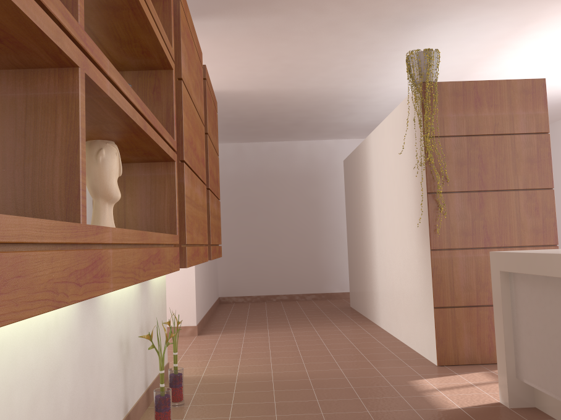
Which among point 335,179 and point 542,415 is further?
point 335,179

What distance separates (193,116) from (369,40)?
2352mm

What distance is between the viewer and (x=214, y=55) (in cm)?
462

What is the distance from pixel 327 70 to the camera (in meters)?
5.16

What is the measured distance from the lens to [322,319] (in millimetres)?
6339

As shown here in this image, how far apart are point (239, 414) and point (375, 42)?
3.08 metres

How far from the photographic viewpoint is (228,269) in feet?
27.8

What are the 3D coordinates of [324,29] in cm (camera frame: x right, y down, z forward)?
(33, -137, 416)

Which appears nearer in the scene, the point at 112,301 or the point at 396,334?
the point at 112,301

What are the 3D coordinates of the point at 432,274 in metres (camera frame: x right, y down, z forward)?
(1.06, 0.45, 3.85)

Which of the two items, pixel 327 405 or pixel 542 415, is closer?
pixel 542 415

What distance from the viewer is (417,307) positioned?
13.9 feet

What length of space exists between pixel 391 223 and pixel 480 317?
1.35 metres

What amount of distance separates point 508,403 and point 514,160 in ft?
5.88

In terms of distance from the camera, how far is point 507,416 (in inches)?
107

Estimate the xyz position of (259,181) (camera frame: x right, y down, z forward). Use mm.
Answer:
(-336, -456, 8590)

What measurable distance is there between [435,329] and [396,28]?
7.41 ft

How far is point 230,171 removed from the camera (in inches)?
338

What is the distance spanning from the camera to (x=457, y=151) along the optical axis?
3912 mm

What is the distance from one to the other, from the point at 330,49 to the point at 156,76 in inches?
114

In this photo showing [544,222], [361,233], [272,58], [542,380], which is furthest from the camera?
[361,233]

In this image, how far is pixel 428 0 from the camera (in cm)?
374

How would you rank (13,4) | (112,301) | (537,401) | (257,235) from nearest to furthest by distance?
(13,4) < (112,301) < (537,401) < (257,235)
